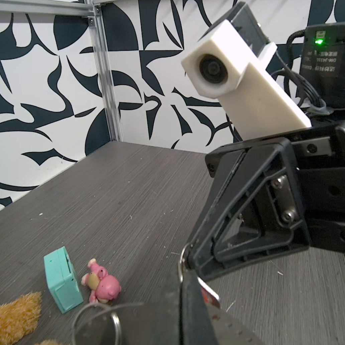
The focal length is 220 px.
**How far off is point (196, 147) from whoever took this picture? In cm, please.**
About 80.4cm from the camera.

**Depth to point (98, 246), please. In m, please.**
Looks like 0.435m.

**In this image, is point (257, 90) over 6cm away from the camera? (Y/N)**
Y

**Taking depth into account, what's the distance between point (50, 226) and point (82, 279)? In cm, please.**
Somewhere around 18.6cm.

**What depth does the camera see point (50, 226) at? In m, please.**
Close to 0.492m.

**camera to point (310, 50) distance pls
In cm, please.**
Around 16.9cm.

